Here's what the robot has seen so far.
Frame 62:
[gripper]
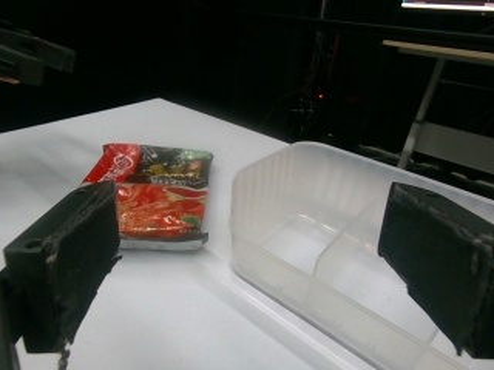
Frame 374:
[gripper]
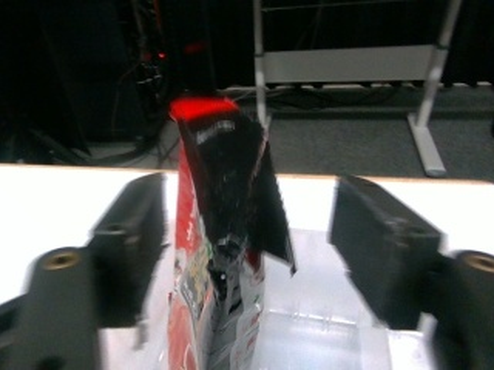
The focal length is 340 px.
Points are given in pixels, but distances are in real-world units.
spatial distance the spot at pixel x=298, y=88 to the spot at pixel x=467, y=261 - 89.2 in.
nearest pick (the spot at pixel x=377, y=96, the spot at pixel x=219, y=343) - The spot at pixel x=219, y=343.
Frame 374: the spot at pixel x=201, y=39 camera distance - 79.5 in.
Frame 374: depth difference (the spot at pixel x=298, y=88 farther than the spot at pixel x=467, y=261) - 84.8 in.
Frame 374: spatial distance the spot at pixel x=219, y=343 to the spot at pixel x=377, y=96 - 86.8 in.
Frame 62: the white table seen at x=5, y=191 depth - 14.9 in.
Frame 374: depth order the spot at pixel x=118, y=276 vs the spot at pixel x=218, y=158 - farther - The spot at pixel x=218, y=158.
